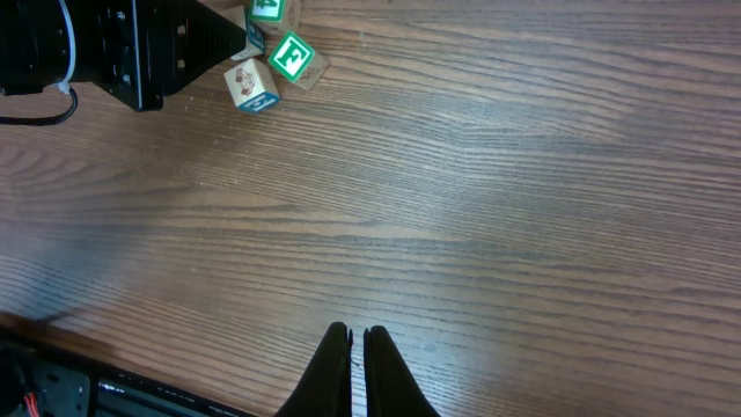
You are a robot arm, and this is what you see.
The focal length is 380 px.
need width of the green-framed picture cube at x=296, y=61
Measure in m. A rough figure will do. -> 0.04m
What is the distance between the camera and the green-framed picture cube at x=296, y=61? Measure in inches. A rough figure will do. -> 12in
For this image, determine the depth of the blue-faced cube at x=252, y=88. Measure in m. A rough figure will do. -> 0.30m
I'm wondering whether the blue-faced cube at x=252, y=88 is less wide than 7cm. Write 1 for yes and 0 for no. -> 1
